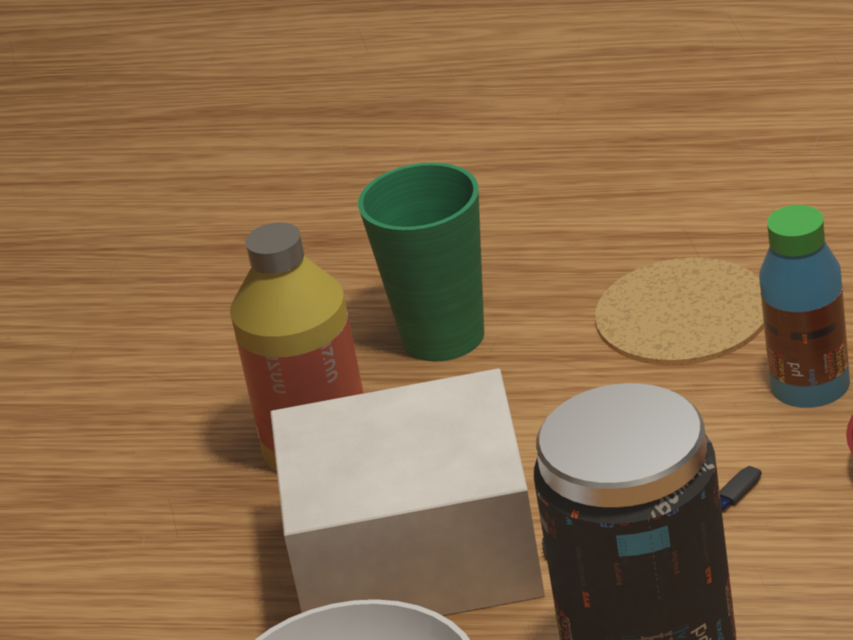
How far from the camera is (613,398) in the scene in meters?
1.40

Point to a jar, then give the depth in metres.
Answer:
[632,518], 1.348 metres

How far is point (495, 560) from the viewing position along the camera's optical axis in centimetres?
148.1

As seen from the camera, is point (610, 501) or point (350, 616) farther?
point (350, 616)

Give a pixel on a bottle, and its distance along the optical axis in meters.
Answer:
[803,311], 1.558 meters

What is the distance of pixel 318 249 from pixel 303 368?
0.24 m

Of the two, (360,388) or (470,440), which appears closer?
(470,440)

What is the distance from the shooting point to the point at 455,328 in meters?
1.67

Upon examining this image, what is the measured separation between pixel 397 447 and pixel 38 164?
52.6 cm

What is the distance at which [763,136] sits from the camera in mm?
1829

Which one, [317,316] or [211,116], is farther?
[211,116]

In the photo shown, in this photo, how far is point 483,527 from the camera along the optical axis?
1.47 meters

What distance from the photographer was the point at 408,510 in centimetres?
145.8

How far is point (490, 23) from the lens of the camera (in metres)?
2.00

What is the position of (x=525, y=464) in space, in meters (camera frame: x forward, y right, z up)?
(1.592, 0.054, -0.079)

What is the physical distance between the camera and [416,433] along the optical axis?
1.51m

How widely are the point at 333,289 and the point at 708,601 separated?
29.9cm

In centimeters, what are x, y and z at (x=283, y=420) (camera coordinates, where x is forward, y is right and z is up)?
(153.6, -7.6, -5.3)

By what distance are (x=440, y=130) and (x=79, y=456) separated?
37.3cm
